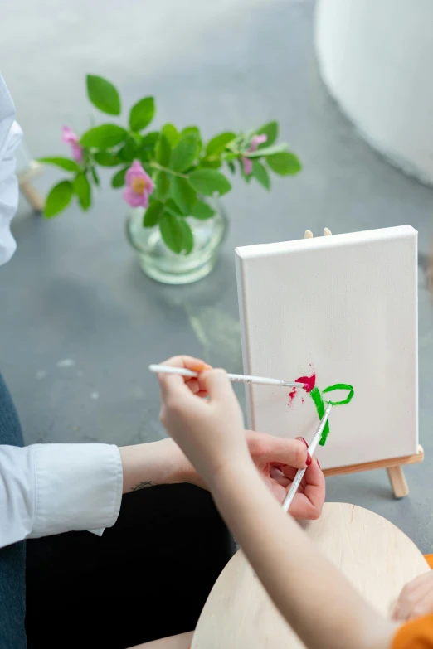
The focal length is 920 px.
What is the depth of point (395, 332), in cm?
87.9
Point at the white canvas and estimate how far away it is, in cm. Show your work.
Location: (335, 338)
Opposite edges: (315, 239), (358, 462)
Span in pixels = sqrt((358 - 315)^2 + (462 - 239)^2) = 227 px
True span: about 21.5 cm
Depth = focal length * true span / span in pixels = 920 * 21.5 / 227 = 87.1 cm
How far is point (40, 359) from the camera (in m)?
1.301
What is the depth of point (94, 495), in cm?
87.3
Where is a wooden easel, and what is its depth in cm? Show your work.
Location: (386, 464)
Opposite edges: (308, 230), (396, 496)
Span in pixels = sqrt((396 - 308)^2 + (496 - 230)^2) = 280 px
True span: about 31.5 cm
Depth = focal length * true span / span in pixels = 920 * 31.5 / 280 = 103.5 cm
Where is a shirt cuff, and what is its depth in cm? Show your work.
Location: (76, 487)
Opposite edges: (35, 537), (111, 445)
Span in pixels = sqrt((111 - 35)^2 + (537 - 445)^2) = 119 px
True span: about 11.3 cm
Depth = focal length * true span / span in pixels = 920 * 11.3 / 119 = 87.4 cm
